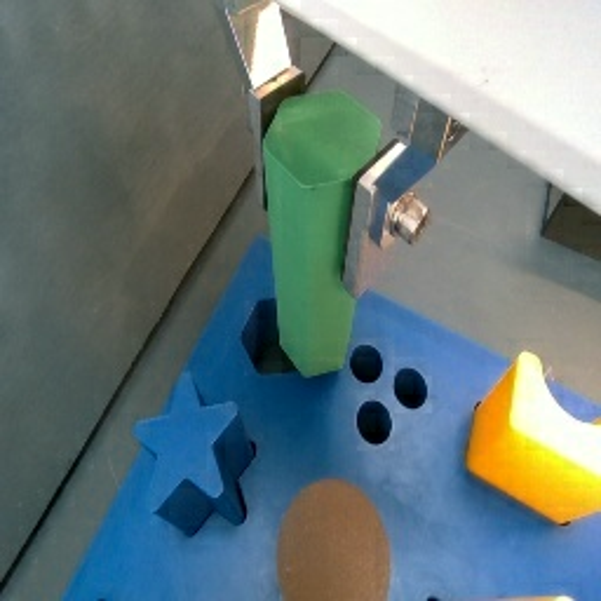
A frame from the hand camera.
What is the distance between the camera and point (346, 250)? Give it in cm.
about 14.0 centimeters

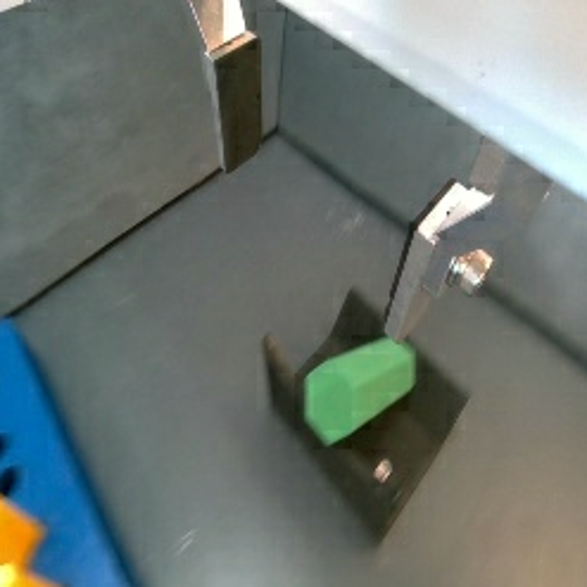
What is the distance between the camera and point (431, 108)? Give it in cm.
about 42.0 centimeters

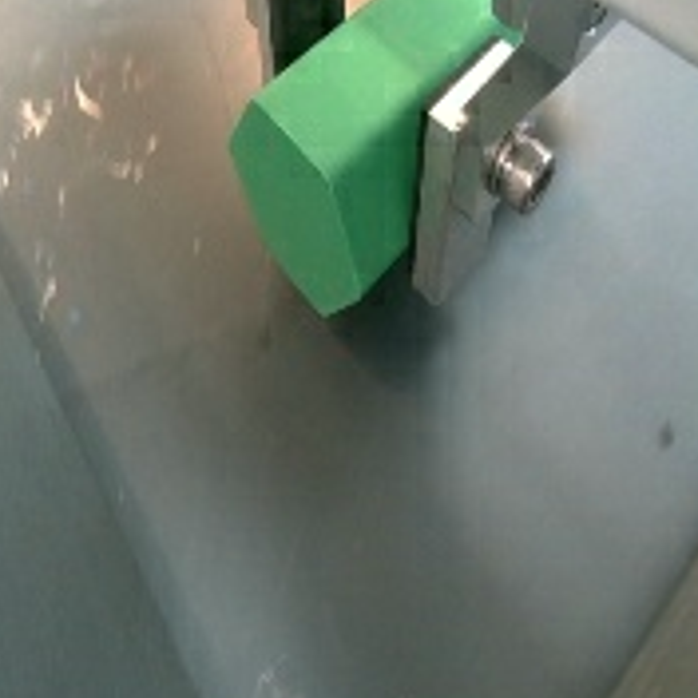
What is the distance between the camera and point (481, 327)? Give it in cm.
about 15.5 centimeters

